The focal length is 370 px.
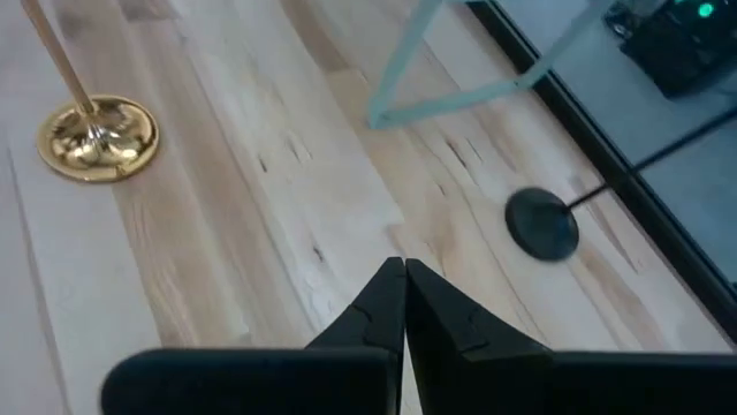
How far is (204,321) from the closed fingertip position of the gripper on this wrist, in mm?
154

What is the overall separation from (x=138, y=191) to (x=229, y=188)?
5.4 centimetres

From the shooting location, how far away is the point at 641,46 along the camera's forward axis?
2.255m

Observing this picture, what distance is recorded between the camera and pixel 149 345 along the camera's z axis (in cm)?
20.0

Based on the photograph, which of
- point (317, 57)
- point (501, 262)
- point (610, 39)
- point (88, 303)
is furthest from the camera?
point (610, 39)

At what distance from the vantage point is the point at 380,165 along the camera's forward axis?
0.300 metres

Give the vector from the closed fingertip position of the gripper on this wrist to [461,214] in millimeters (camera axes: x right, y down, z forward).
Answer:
(64, -14, 192)

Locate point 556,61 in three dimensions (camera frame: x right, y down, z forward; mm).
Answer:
(191, -149, 378)

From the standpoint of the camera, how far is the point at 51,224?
0.698 ft

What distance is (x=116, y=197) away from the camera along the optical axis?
0.230 meters

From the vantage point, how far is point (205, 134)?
0.878 feet

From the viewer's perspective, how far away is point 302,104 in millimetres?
305

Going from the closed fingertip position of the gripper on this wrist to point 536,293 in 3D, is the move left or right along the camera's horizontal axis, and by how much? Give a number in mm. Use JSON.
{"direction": "right", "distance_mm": 118}

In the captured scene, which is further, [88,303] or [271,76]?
[271,76]

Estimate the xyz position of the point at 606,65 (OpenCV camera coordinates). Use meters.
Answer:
(1.382, -0.836, 2.162)

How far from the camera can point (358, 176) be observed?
0.289 m

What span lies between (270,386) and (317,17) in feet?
1.250

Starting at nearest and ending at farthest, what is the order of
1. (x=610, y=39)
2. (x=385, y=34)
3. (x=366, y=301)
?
(x=366, y=301) < (x=385, y=34) < (x=610, y=39)

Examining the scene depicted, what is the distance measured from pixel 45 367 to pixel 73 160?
117 millimetres

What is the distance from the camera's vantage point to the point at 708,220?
1.800 meters

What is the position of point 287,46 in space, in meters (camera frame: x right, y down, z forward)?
(-0.072, -0.143, 0.330)

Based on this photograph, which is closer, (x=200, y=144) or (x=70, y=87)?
(x=70, y=87)

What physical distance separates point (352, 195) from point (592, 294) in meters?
0.211

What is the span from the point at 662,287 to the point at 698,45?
2510mm

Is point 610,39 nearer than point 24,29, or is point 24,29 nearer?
point 24,29

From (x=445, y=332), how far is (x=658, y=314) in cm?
34.4

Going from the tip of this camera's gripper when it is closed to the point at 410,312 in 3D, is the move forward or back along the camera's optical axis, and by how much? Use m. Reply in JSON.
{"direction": "back", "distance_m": 0.022}
